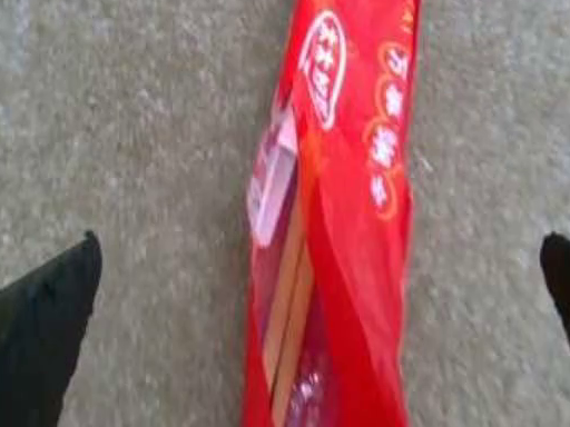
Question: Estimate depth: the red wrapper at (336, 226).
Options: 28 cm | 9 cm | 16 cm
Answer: 16 cm

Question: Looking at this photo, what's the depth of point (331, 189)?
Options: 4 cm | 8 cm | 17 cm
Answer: 17 cm

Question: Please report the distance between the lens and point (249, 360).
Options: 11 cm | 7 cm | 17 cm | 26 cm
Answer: 17 cm

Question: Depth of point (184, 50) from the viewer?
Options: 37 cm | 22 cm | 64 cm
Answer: 22 cm

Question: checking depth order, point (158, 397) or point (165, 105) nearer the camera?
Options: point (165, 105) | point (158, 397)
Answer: point (158, 397)

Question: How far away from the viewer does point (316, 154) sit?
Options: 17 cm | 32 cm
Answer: 17 cm

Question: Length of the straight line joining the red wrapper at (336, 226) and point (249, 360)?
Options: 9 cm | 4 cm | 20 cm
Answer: 4 cm

